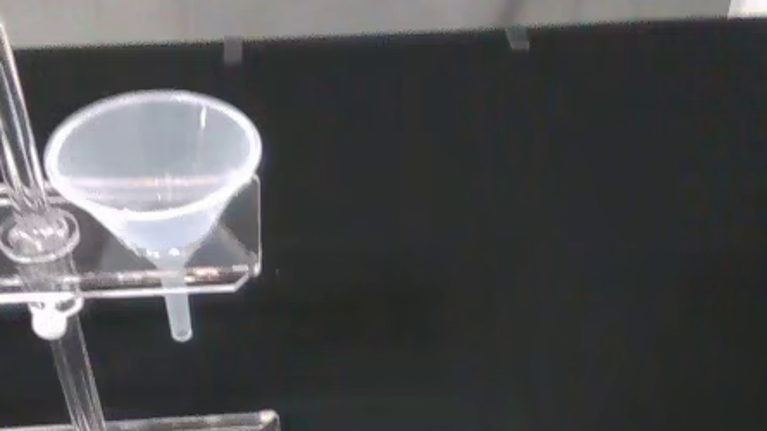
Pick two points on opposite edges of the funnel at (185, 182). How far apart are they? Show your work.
Actual span ~ 7.6 cm
Endpoints: (117, 236), (254, 128)
Span in the image = sqrt((254 - 117)**2 + (236 - 128)**2) = 174 px
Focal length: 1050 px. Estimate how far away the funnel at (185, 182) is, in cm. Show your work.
Distance from the camera = focal length * actual span / span in the image = 1050 * 7.6 / 174 = 45.9 cm
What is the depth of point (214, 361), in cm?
67.0
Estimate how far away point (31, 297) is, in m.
0.448
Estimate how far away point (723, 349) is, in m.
0.679
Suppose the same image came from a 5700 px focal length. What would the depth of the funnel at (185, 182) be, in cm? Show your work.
Distance from the camera = focal length * actual span / span in the image = 5700 * 7.6 / 174 = 249.0 cm
